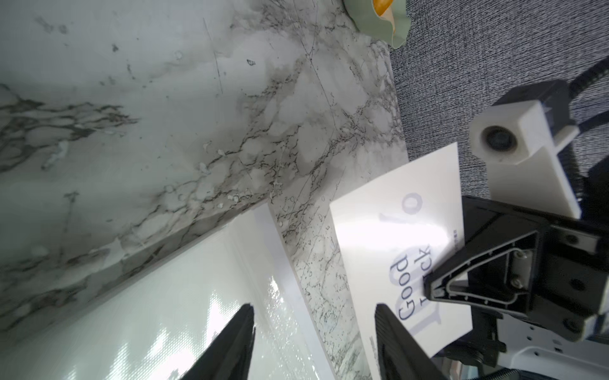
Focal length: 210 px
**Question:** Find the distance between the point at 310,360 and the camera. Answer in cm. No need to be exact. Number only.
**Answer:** 22

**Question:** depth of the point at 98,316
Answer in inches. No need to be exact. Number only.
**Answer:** 4

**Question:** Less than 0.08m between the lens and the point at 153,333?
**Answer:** no

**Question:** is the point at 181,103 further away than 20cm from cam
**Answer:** no

